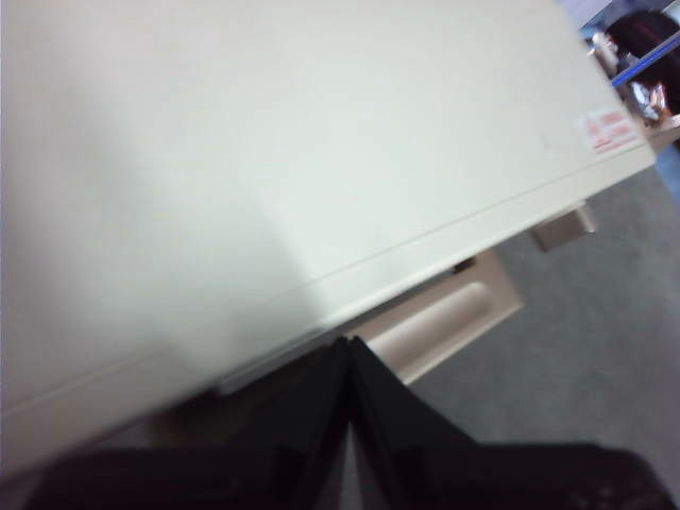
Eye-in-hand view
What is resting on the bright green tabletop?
The tabletop is white, not bright green.
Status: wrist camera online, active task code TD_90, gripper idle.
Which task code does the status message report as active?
The active task code is TD_90.
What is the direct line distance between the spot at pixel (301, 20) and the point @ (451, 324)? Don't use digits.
twelve centimetres
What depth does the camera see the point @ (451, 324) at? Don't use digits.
seventeen centimetres
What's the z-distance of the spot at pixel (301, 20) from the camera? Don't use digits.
sixteen centimetres
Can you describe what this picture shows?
A tilted, blurry view looks down over a large white tabletop, with a grey floor below it, a dark gripper at the bottom edge and some clutter in the top right corner.
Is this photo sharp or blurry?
The photo is blurry, with soft edges throughout.
